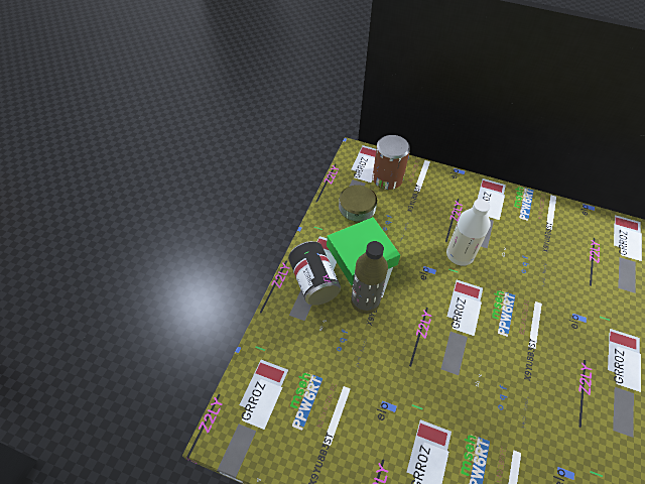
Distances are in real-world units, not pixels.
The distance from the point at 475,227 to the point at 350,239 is 251 mm.
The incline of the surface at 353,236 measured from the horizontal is 0 degrees.
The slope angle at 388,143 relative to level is 0 degrees.
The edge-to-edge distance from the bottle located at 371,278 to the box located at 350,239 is 14 mm.
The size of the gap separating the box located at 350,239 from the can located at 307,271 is 23 mm.
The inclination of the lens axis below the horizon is 55 degrees.
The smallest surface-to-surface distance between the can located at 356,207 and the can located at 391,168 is 39 mm.
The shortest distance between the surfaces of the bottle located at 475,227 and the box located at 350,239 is 111 mm.
